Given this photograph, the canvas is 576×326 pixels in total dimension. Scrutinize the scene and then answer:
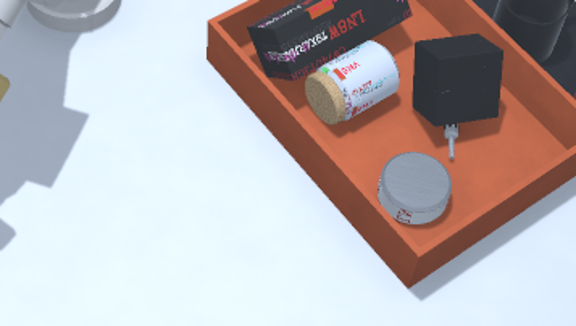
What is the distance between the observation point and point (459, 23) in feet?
4.97

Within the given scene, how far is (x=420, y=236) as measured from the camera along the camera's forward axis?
53.70 inches

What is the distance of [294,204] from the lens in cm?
138.0

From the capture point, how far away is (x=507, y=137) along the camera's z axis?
145.4cm

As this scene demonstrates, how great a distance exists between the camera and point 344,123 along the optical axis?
4.748 ft

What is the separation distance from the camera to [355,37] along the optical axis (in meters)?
1.44

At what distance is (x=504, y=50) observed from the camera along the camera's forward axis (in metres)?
1.46
